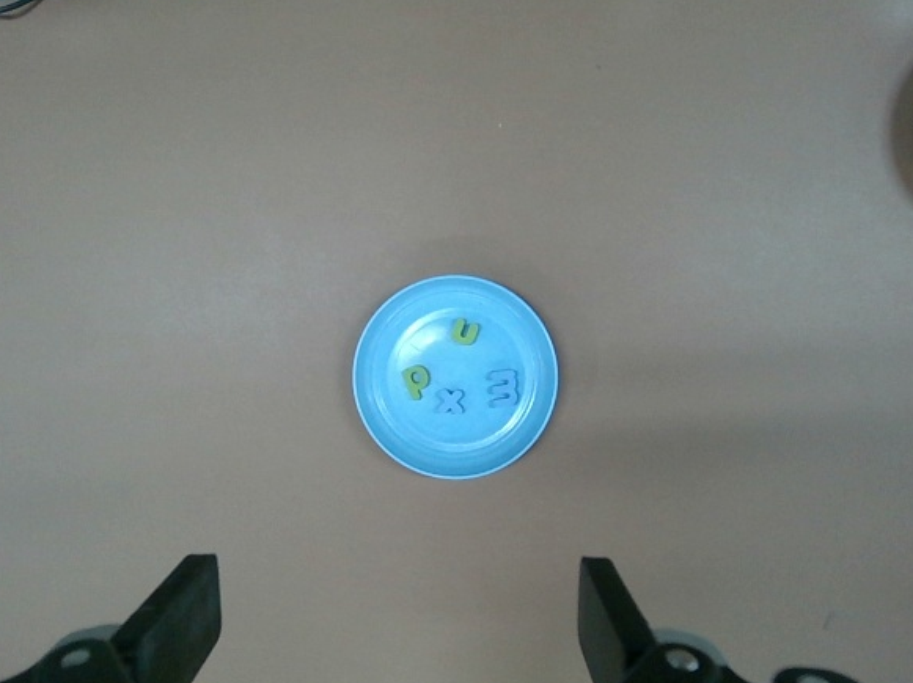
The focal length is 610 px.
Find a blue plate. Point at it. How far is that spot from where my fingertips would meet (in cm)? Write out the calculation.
Where the fingertips would meet: pixel (398, 591), depth ≈ 16.4 cm
Blue plate: pixel (454, 371), depth ≈ 61.4 cm
Ahead = object depth − fingertip depth = 61.4 − 16.4 = 45.0 cm
Right of the fingertips ≈ 2.8 cm
Down from the fingertips ≈ -5.2 cm
Total distance = √(ahead² + right² + down²) = √(45.0² + 2.8² + (-5.2)²) = 45.4 cm
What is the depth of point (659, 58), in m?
0.591
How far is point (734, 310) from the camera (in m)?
0.603
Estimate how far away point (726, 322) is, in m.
0.604
